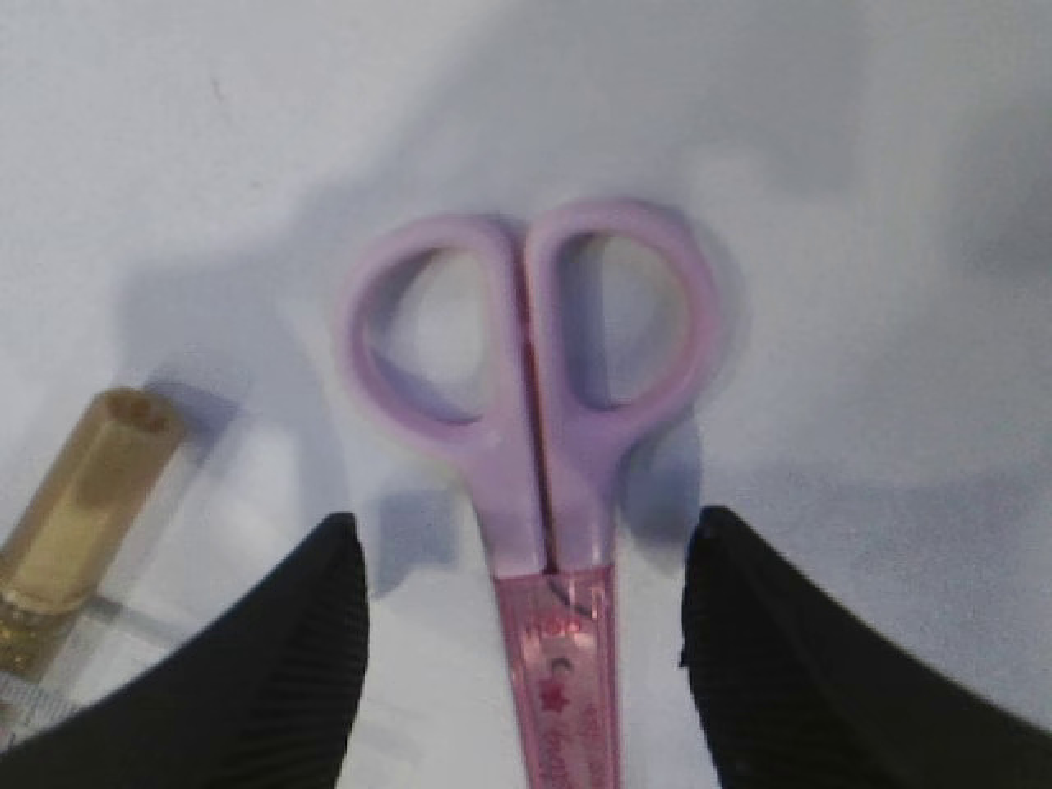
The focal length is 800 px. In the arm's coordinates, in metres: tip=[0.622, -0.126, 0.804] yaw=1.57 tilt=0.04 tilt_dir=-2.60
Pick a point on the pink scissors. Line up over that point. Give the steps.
Pink scissors: at (551, 493)
Where the gripper would land: (521, 533)
Offset right in the image ≈ 0.004 m
Offset up in the image ≈ 0.007 m
Image right, in the arm's axes = (cos(yaw), sin(yaw)) = (cos(1.57), sin(1.57)) = (0.001, 1.000)
Image up, in the arm's axes = (-sin(yaw), cos(yaw)) = (-1.000, 0.001)
Move = offset right × image right + offset up × image up = 0.004 × (0.001, 1.000) + 0.007 × (-1.000, 0.001) = (-0.007, 0.004) m
New position = tip + move = (0.622, -0.126) + (-0.007, 0.004) = (0.615, -0.122) m
Length of the move = √((-0.007)² + 0.004²) = 0.008 m
Already lined up (within 0.02 m)? 0.008 < 0.02, so yes
